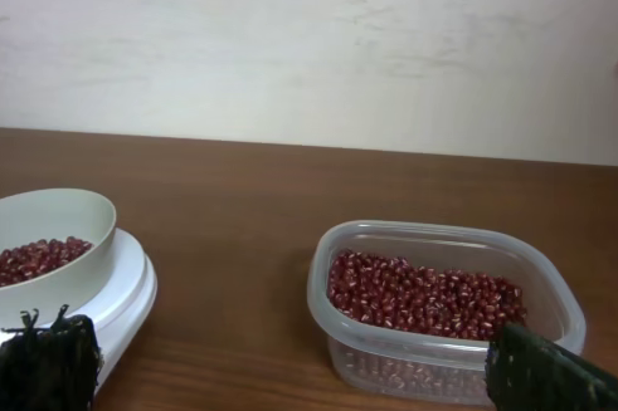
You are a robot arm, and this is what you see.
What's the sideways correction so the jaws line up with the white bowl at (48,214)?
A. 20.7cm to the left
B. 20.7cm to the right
A.
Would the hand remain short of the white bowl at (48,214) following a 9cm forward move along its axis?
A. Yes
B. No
A.
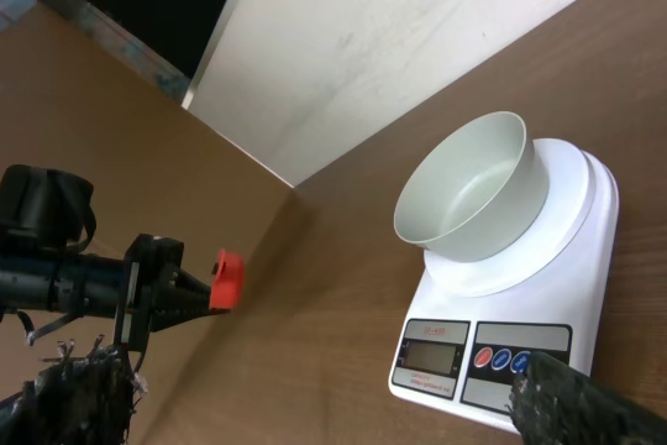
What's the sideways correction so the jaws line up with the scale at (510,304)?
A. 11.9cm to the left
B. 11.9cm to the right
B.
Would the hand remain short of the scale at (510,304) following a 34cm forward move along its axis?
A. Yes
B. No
B.
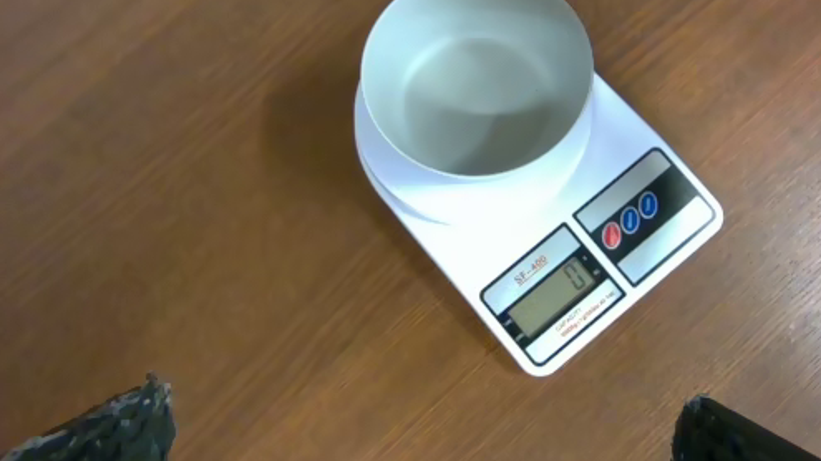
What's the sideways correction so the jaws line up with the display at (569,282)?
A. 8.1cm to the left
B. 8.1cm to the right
B.
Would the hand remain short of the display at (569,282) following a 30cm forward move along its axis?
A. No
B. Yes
A.
